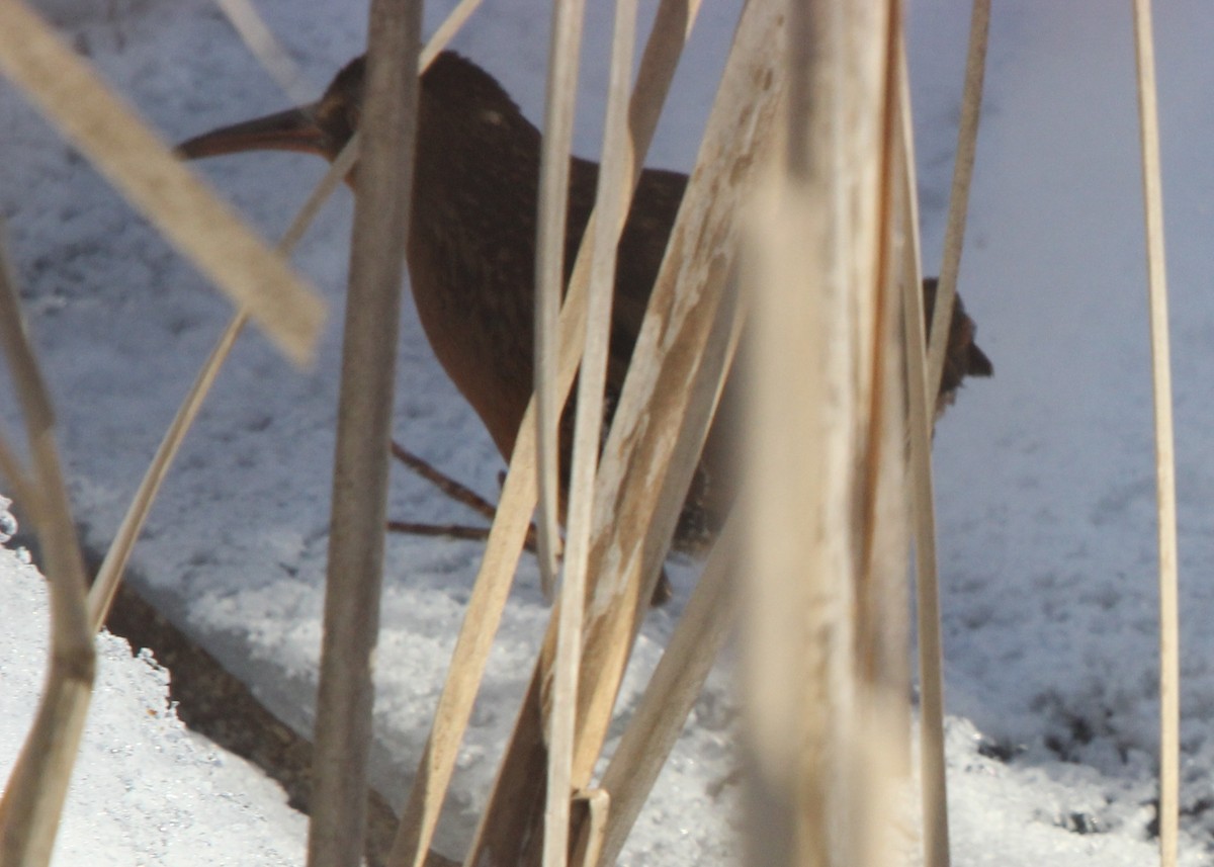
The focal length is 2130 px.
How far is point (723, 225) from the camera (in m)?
0.297
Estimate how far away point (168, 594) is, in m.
0.518
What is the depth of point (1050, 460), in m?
0.582
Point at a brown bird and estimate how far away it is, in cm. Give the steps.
Position in the image: (500, 252)
Edge pixels: (281, 112), (937, 410)
Apparent size = √((937 - 281)² + (410 - 112)²) = 721 px
Physical size ≈ 17.0 cm
Distance from the camera = focal length × physical size / apparent size = 2130 × 17.0 / 721 = 50.2 cm
